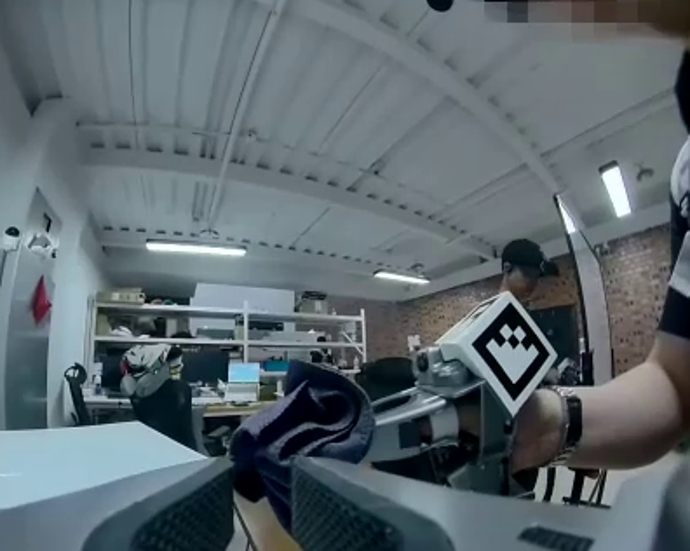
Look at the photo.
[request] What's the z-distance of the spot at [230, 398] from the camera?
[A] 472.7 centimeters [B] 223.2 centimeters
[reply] [B] 223.2 centimeters
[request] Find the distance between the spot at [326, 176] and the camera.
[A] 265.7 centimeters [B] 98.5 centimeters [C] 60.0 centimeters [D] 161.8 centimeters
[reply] [A] 265.7 centimeters
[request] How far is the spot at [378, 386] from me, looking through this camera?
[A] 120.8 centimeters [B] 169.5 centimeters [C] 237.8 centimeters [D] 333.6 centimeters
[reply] [B] 169.5 centimeters
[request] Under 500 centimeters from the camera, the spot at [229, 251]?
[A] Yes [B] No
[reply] [A] Yes
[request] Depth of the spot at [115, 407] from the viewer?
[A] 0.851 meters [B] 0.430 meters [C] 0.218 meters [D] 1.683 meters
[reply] [D] 1.683 meters
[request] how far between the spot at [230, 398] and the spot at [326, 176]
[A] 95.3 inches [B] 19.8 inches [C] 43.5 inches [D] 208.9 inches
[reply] [A] 95.3 inches
